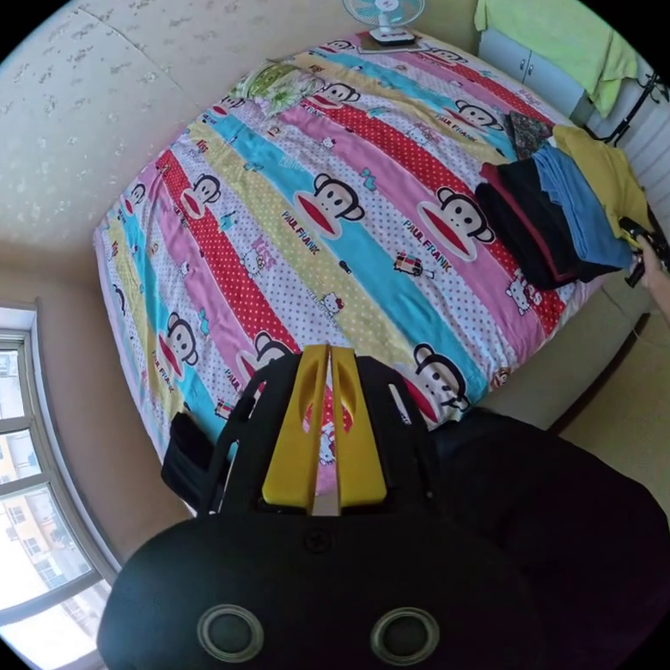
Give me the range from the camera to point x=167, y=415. Around 730 millimetres.
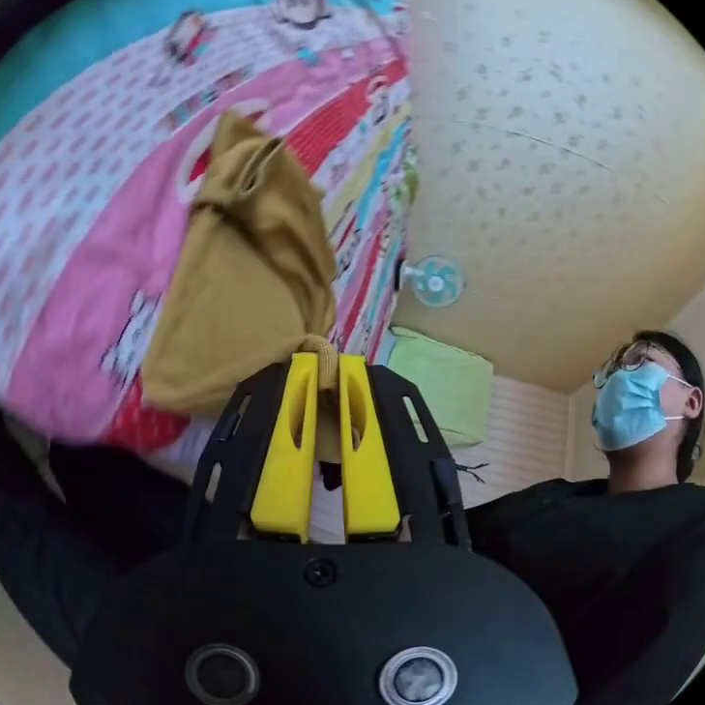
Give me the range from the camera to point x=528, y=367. Around 2578 millimetres.
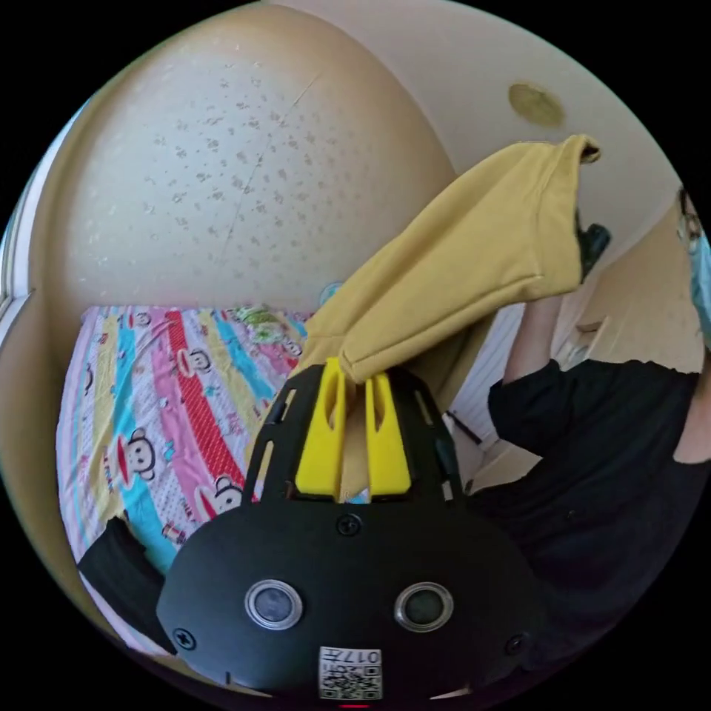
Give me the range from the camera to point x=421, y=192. Around 1770 millimetres.
